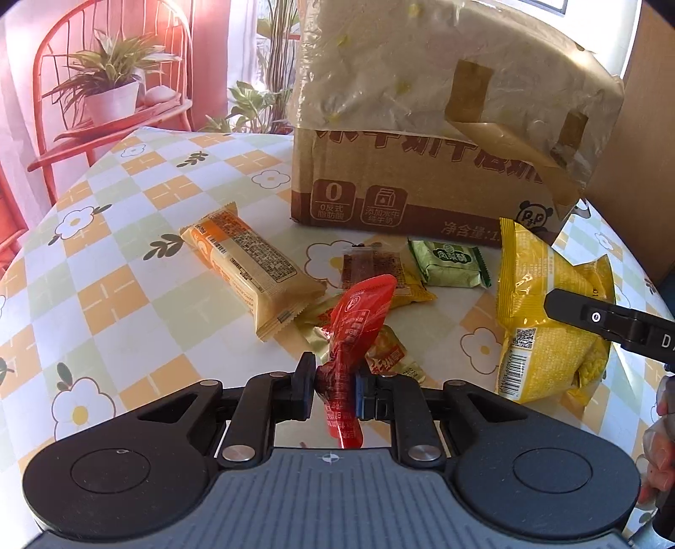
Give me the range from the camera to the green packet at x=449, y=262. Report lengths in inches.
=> 9.8in
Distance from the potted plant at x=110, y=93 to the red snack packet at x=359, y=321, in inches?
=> 30.0in
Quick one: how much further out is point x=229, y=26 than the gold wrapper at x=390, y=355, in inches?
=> 14.9in
